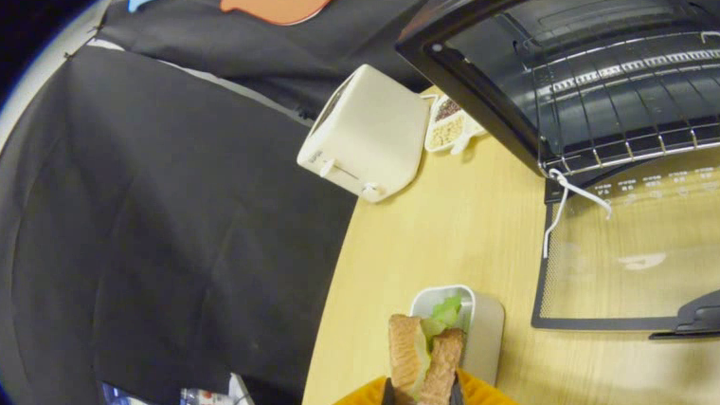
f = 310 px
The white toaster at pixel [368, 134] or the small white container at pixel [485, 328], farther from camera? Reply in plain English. The white toaster is farther.
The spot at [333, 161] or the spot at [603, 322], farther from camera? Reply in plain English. The spot at [333, 161] is farther.
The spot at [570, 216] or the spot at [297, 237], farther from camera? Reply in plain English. The spot at [297, 237] is farther.
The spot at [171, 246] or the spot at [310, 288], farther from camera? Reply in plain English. The spot at [310, 288] is farther.
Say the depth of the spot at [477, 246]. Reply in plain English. Roughly 28.1 centimetres.
